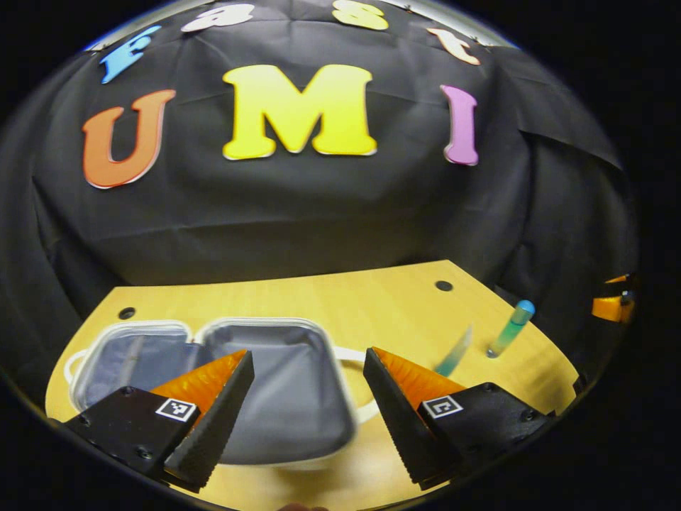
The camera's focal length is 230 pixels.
- camera range to the point at 122,294: 38.3 centimeters
- est. distance the white grey-lined suitcase at 277,397 to the point at 440,279: 52.4 centimeters
- the point at 228,103 camera distance: 33.1 centimeters
- the white grey-lined suitcase at 277,397 depth estimate: 25.4 centimeters
- viewer distance to the point at 128,189: 33.3 centimeters
- the point at 128,189 / the point at 443,333 distance: 80.2 centimeters
- camera distance difference the point at 440,279 vs the point at 443,333: 19.0 centimeters
